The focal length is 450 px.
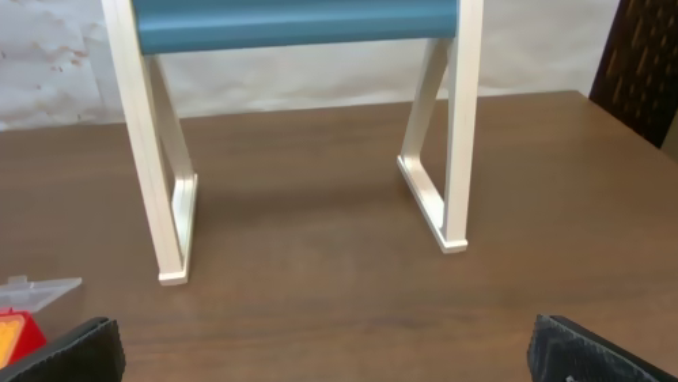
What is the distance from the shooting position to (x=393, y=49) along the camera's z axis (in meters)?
0.691

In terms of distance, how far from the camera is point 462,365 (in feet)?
1.205

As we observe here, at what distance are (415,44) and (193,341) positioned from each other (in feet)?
1.752

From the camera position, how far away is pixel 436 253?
46.7 cm

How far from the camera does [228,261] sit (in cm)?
45.5

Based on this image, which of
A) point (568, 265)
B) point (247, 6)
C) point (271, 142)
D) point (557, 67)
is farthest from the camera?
point (557, 67)

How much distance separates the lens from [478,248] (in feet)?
1.557

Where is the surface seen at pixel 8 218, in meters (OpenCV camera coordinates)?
(-0.382, 0.031, 0.500)

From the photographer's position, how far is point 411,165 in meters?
0.565

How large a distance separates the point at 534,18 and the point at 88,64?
677 millimetres

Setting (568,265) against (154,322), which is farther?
(568,265)

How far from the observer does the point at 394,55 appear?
69.7 centimetres

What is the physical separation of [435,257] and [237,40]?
28.4 cm

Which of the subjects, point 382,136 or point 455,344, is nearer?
point 455,344

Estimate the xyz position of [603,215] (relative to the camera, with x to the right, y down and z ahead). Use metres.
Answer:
(0.305, 0.028, 0.519)

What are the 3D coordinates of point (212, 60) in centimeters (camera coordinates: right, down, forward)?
(-18.7, -19.3, 65.1)

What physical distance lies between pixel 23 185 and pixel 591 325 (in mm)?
652

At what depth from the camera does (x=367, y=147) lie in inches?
24.73

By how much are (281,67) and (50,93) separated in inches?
13.38

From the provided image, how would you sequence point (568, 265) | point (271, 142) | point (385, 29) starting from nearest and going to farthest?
point (385, 29) → point (568, 265) → point (271, 142)

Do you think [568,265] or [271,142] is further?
[271,142]

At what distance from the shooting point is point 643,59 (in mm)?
800

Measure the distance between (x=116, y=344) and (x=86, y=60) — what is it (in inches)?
25.26
